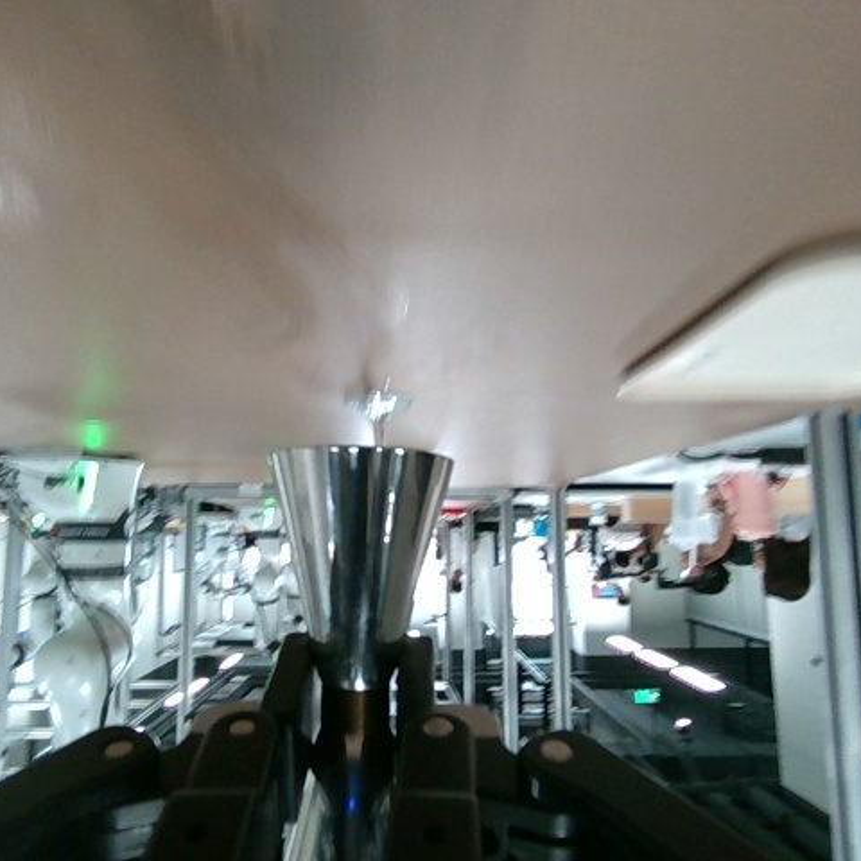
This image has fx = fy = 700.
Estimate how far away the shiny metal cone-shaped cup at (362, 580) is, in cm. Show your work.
True size ~ 5.0 cm
Opposite edges: (362, 447), (362, 691)
Size in pixels = 691 - 447 = 244 px
Distance = focal length * true size / size in pixels = 700 * 5.0 / 244 = 14.3 cm
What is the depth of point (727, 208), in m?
0.285
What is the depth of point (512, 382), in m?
0.617
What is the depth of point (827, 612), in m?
0.703
